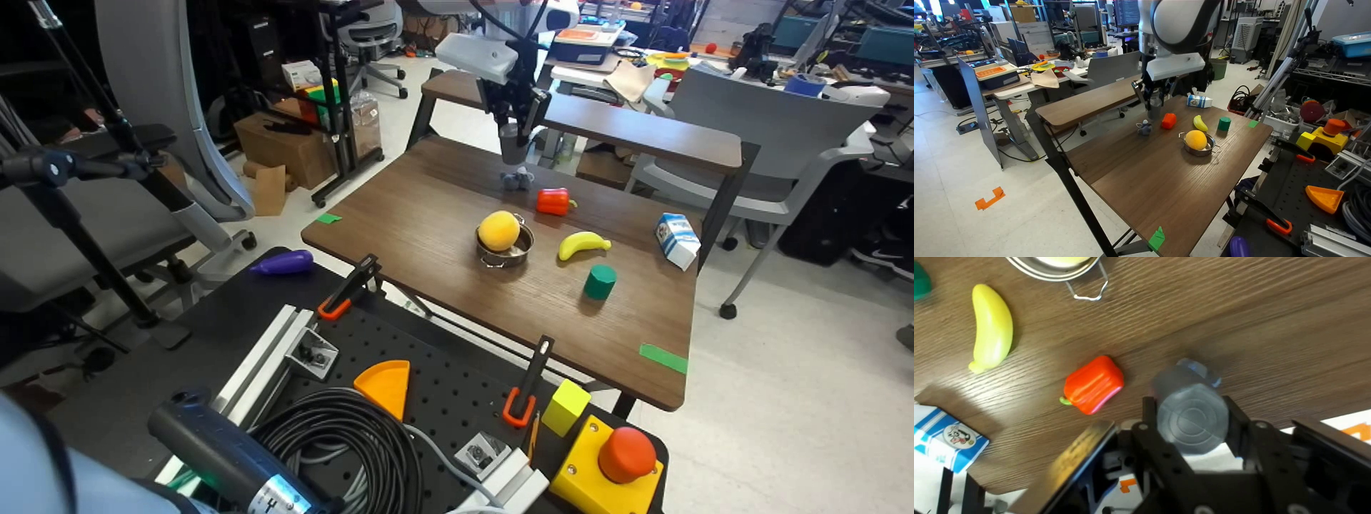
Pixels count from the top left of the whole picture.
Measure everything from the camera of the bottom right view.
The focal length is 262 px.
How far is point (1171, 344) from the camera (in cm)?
26.5
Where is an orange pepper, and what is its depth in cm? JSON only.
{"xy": [1094, 384], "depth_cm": 25.5}
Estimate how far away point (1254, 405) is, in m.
0.29
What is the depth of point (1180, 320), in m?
0.25
